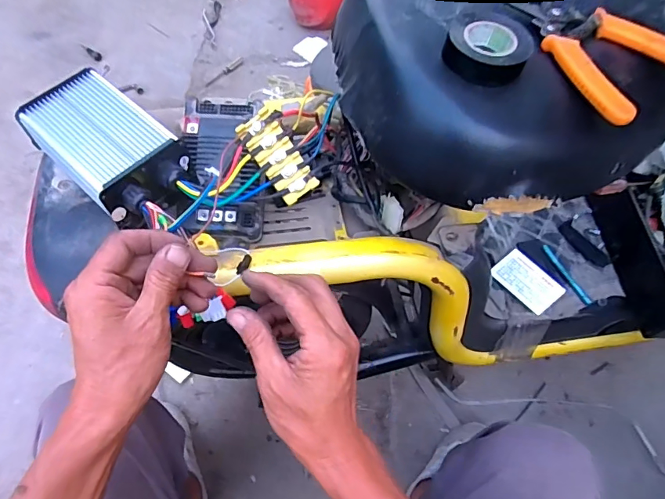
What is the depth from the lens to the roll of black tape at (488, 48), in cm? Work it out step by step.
Edge pixels: (442, 48), (536, 48)
True span across the line of sight: about 7.0 cm
Span in pixels = 536 - 442 = 94 px
Focal length: about 450 px
Distance = focal length * true span / span in pixels = 450 * 7.0 / 94 = 33.5 cm
